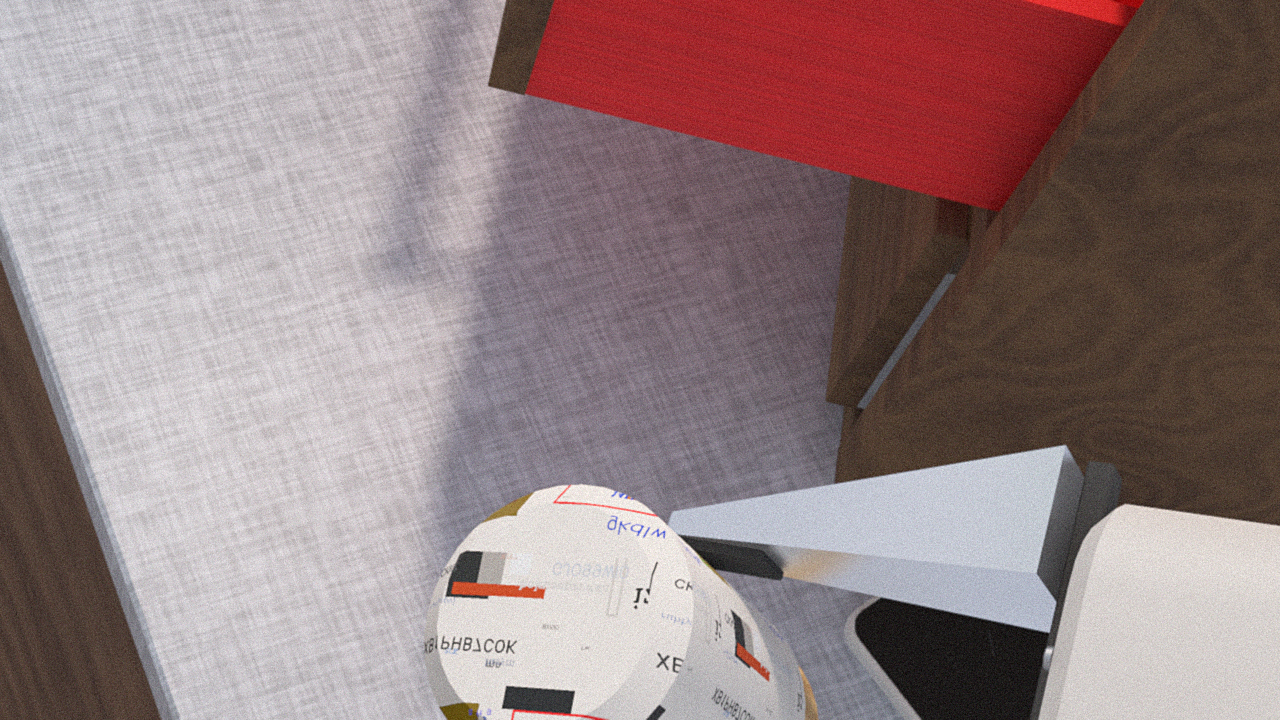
**Question:** Check: the spot at (1221, 555) nearer than 60 cm to camera? True or false?
**Answer:** True

**Question:** Looking at this photo, what's the depth of the spot at (430, 698)?
**Answer:** About 80.4 cm from the camera.

**Question:** Estimate depth: the spot at (309, 662).
**Answer:** Approximately 80.0 cm.

**Question:** Is the spot at (1033, 641) more distant from the camera than 200 cm? True or false?
**Answer:** False

**Question:** Let me know the depth of the spot at (805, 335).
**Answer:** Approximately 90.7 cm.

**Question:** Give me the depth of the spot at (17, 445).
**Answer:** About 153.3 cm.

**Question:** I want to know how far the spot at (430, 698) is from the spot at (685, 58).
**Answer:** 24.7 cm or so.

